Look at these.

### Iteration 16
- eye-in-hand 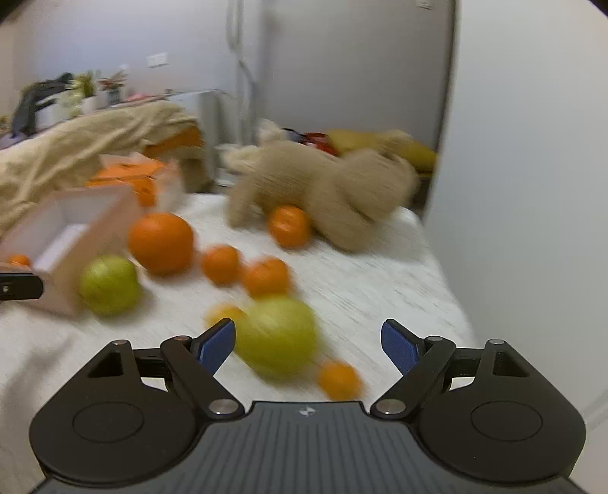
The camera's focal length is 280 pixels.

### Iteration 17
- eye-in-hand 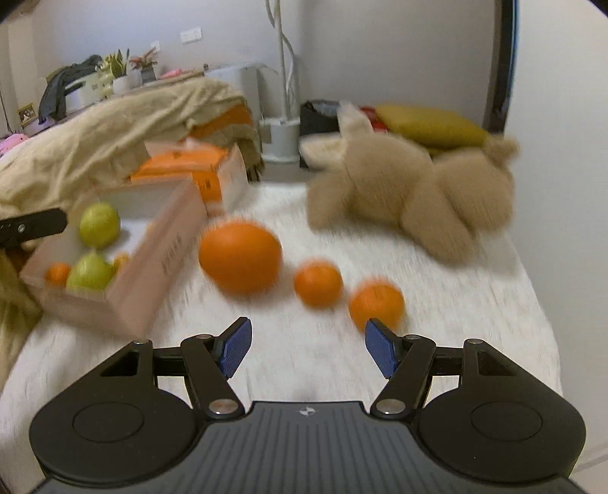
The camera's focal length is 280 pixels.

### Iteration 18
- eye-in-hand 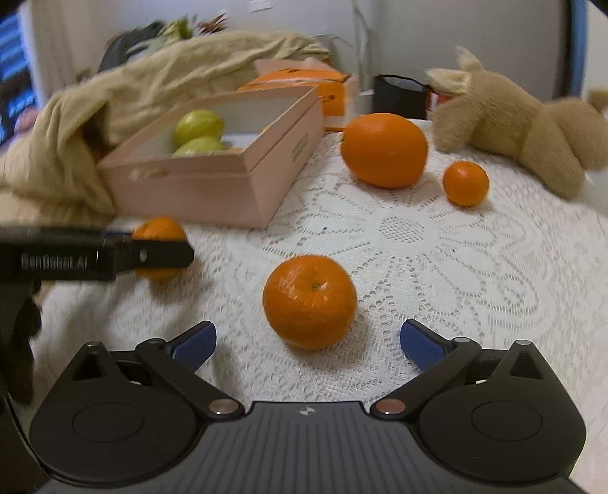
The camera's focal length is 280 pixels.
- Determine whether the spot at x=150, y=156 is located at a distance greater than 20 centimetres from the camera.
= yep
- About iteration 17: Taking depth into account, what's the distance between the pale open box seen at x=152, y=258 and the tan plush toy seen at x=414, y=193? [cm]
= 26.6
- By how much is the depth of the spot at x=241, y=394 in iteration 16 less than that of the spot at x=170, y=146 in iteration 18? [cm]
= 13.8
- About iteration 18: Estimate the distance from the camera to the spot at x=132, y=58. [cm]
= 151.8
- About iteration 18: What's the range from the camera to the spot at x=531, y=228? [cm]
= 18.8
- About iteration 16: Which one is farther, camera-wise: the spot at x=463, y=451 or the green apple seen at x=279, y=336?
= green apple seen at x=279, y=336
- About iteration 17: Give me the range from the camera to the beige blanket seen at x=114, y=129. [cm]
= 38.7
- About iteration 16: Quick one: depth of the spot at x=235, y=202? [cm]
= 34.9
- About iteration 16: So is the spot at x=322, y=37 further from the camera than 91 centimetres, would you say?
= yep
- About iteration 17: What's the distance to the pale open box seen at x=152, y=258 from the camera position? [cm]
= 24.3
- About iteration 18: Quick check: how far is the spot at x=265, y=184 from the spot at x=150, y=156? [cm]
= 20.0
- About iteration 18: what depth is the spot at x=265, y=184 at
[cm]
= 20.5
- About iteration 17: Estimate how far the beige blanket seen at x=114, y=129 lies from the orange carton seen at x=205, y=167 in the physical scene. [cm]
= 26.2
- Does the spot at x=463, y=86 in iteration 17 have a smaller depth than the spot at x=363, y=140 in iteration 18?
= nope
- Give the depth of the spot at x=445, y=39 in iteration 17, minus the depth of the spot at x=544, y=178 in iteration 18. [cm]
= 91.0
